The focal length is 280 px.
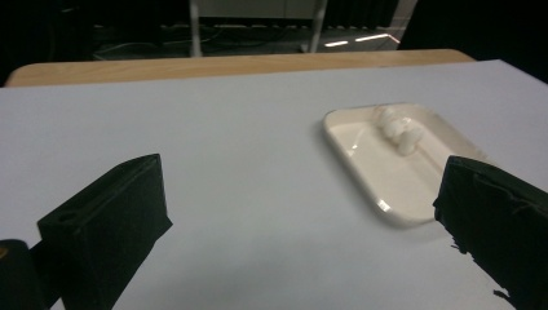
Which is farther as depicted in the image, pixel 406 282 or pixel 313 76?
pixel 313 76

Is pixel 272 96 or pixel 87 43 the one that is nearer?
pixel 272 96

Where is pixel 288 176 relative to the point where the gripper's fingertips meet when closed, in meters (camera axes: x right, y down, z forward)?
(0.004, 0.013, 0.145)

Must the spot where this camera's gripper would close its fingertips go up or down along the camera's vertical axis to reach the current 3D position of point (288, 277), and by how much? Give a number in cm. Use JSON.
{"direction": "down", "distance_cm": 7.7}

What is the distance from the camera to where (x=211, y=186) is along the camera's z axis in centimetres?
23.8

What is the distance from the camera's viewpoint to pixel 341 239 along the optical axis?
217 millimetres

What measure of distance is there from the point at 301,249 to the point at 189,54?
5.665ft

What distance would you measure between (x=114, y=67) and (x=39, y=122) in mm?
152

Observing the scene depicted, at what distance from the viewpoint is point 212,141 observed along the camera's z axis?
0.915 feet

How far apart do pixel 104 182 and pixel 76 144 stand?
23.1cm

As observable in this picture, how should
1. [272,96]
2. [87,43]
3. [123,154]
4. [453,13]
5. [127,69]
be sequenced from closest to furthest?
1. [123,154]
2. [272,96]
3. [127,69]
4. [453,13]
5. [87,43]

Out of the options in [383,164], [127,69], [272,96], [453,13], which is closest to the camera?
[383,164]

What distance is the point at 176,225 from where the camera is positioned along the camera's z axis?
208mm

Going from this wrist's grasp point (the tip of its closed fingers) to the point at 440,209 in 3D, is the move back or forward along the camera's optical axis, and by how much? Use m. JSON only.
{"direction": "back", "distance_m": 0.028}

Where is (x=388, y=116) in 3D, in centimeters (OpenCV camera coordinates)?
(13.5, -4.4, 32.5)

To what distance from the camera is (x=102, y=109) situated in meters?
0.294

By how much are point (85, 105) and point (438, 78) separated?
500mm

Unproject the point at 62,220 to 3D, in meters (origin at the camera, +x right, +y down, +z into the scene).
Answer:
(-0.043, 0.013, 0.057)

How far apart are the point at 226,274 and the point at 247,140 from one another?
0.138m

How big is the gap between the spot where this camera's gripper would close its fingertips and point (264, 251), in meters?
0.111

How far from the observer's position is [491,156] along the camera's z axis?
31.8 cm

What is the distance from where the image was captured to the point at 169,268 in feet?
0.610

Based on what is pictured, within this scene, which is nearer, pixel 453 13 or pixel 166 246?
pixel 166 246

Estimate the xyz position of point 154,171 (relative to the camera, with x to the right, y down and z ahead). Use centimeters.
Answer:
(-3.5, 0.5, 8.2)

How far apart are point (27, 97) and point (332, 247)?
34.0 cm

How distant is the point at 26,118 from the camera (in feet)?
0.887

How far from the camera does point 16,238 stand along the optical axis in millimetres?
187
